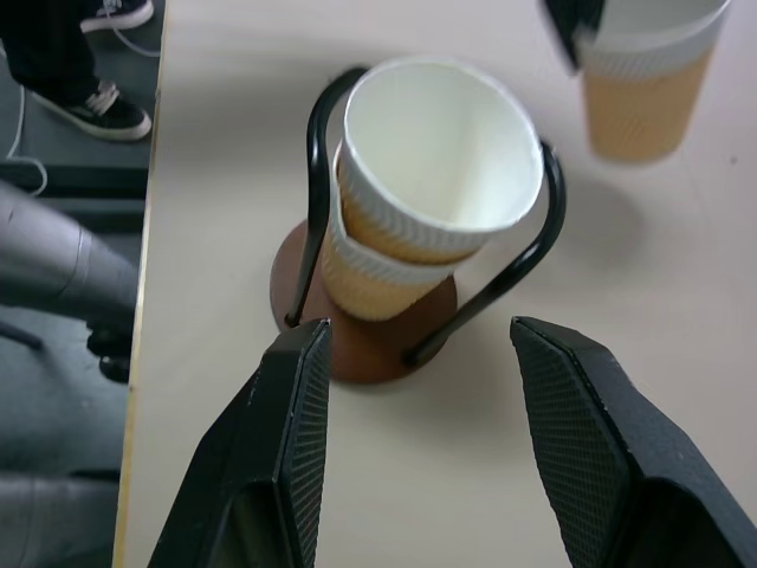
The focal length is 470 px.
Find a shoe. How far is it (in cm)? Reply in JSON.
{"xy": [107, 115], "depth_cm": 107.9}
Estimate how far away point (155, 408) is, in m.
0.225
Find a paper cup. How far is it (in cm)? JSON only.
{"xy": [442, 166], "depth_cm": 21.3}
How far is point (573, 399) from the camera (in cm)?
7.3
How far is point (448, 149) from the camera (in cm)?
20.5
